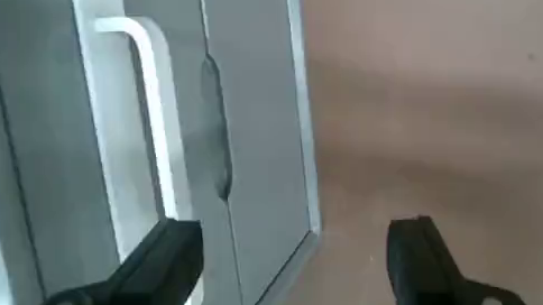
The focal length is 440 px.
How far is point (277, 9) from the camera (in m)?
0.415
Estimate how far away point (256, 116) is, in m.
0.371
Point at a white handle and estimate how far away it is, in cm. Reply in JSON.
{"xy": [99, 6], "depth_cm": 21.1}
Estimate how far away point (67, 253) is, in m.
0.190
